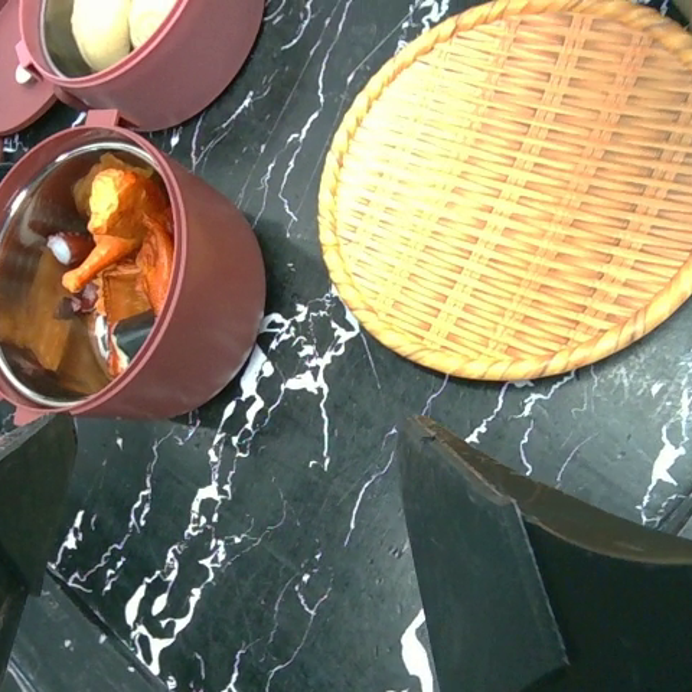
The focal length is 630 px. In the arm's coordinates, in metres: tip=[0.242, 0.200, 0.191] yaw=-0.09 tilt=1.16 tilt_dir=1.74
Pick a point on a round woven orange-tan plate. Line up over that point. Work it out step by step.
Round woven orange-tan plate: at (535, 172)
Where the gripper would land: (430, 455)
Gap right in the image ≈ 0.060 m
Gap up in the image ≈ 0.126 m
Image right, in the arm's axes = (cos(yaw), sin(yaw)) = (cos(-0.09), sin(-0.09)) = (0.996, -0.090)
Image up, in the arm's axes = (-sin(yaw), cos(yaw)) = (0.090, 0.996)
Move = gap right × image right + gap up × image up = 0.060 × (0.996, -0.090) + 0.126 × (0.090, 0.996) = (0.071, 0.120) m
Goal = tip + move = (0.242, 0.200) + (0.071, 0.120) = (0.313, 0.320) m
Distance to move = √(0.071² + 0.120²) = 0.139 m
Lined up before the move (within 0.02 m)? 0.139 ≥ 0.02, so no
